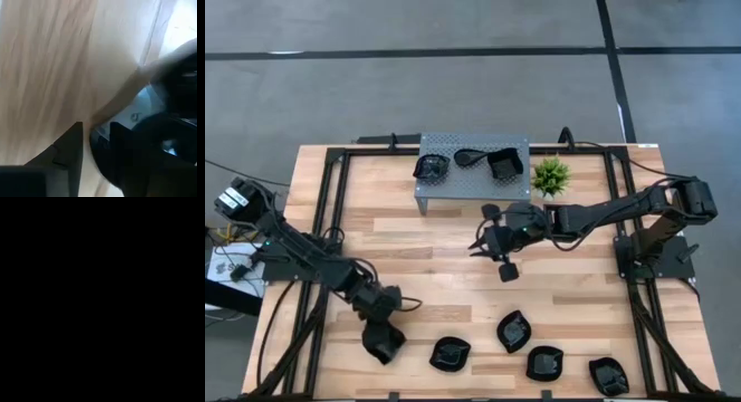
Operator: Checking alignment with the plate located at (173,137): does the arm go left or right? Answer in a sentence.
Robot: From the hand's current position, the plate located at (173,137) is to the right.
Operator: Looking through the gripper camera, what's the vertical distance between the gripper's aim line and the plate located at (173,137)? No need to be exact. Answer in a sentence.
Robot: In the end effector frame, the vertical misalignment between the approach axis and the plate located at (173,137) is 2 cm down.
